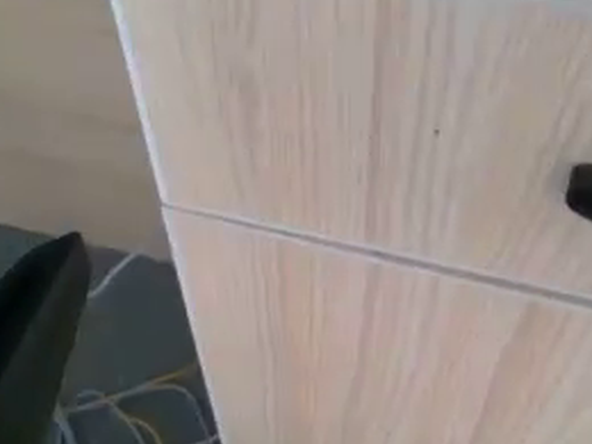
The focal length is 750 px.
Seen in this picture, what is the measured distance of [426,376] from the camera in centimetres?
43.4

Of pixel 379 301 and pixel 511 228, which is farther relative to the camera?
pixel 379 301

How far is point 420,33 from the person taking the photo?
232 millimetres

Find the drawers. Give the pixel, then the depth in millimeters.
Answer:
[518, 331], 360 millimeters

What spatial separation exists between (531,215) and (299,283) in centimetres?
13.6

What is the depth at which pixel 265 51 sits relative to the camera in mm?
256

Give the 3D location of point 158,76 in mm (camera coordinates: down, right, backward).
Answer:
(-53, -50, -281)

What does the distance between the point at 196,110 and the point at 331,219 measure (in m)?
0.075

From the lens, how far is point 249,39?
10.02 inches

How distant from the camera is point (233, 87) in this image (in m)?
0.275

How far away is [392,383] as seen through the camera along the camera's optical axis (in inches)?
17.84

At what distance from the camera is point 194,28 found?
0.843 feet

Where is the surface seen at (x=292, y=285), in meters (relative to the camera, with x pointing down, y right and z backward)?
(0.034, -0.002, -0.386)

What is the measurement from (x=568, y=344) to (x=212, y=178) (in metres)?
0.190

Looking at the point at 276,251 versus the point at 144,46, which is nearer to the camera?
the point at 144,46

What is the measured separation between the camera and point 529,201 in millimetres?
280

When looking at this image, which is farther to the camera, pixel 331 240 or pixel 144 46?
pixel 331 240

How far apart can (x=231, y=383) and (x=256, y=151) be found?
271 mm
